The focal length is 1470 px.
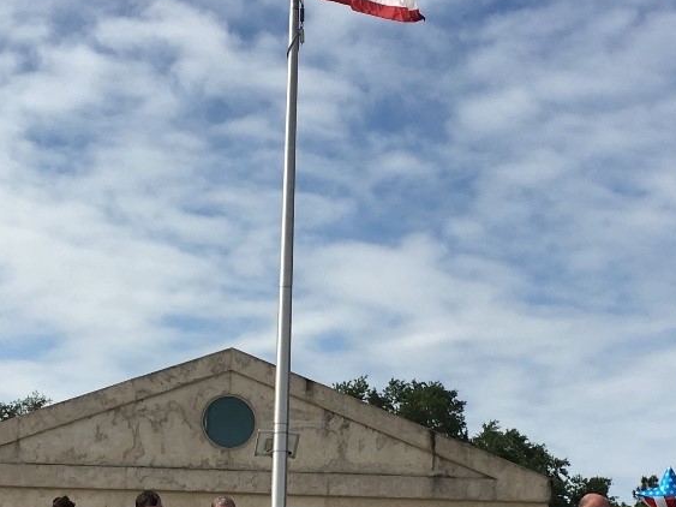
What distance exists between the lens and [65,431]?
30165mm

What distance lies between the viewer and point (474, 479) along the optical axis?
102ft

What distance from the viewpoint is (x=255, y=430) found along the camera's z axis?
101ft

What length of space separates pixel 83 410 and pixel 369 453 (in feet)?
19.7

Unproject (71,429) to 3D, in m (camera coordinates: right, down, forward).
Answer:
(-5.49, 3.63, 30.23)

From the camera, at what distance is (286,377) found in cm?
1803

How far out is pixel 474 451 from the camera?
31185 millimetres

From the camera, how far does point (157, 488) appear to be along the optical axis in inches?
1170

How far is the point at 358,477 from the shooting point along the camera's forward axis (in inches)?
1205

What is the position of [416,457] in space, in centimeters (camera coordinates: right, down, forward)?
(165, 431, 3101)

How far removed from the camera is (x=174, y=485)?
98.5 feet

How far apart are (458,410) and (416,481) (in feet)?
159

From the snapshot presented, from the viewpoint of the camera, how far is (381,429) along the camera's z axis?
30997mm

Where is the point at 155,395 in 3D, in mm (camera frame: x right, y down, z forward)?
(-3787, 2956, 30458)
